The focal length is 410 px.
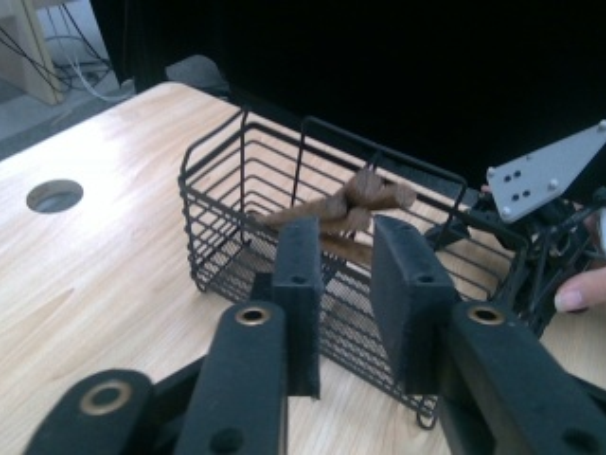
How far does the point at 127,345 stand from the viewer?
0.303 metres

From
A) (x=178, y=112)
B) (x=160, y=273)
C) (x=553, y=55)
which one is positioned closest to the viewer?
(x=160, y=273)

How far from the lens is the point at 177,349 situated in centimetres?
30.6

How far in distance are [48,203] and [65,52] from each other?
5.740 ft

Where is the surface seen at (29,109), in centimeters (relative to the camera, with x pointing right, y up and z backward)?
(-101.5, 43.9, -151.4)

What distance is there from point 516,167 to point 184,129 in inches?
14.62

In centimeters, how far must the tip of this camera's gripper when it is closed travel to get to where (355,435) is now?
21.4

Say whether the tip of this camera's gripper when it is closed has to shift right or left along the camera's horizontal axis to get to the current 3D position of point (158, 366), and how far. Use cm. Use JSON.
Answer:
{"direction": "left", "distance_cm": 11.4}

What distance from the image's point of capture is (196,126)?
0.511 meters

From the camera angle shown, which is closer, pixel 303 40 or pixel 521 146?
pixel 521 146

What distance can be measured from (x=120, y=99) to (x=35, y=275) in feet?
4.900

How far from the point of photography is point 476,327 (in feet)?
0.216

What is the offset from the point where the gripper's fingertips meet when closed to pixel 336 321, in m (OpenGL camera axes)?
(0.018, -0.070, -0.226)

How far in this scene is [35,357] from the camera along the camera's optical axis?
28.9cm

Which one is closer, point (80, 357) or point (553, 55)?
point (80, 357)

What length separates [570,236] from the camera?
0.284 metres

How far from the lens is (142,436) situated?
0.053 metres

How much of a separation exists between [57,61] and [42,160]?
5.411 feet

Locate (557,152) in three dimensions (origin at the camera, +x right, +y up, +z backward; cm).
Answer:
(17.4, 5.1, -27.9)

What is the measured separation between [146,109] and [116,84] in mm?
1382

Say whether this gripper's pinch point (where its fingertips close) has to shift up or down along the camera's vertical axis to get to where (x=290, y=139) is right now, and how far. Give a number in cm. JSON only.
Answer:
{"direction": "up", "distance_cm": 6.9}

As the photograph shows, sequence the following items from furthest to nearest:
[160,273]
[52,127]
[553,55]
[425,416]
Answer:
[52,127] > [553,55] > [160,273] > [425,416]

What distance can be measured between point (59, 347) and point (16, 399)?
40 mm

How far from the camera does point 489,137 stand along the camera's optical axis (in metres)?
1.081

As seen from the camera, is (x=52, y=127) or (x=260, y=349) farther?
(x=52, y=127)

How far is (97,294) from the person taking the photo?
33.0 centimetres

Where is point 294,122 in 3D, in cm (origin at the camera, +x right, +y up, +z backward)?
(-3.0, 37.6, -147.1)
